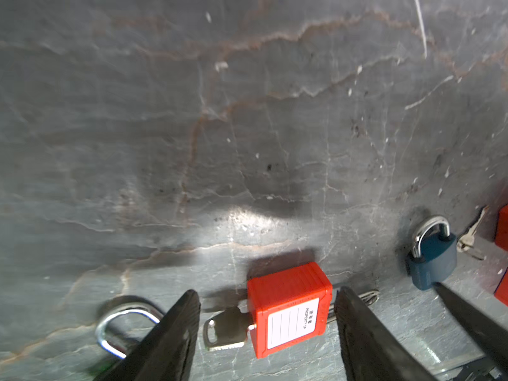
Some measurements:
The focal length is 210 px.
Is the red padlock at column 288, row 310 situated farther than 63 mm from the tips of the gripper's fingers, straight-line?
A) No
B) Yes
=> A
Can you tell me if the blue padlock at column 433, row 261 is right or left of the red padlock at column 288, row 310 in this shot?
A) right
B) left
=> A
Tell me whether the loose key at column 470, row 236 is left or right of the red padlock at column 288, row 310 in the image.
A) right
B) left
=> A
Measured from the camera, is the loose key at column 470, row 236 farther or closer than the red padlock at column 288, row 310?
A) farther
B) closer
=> A
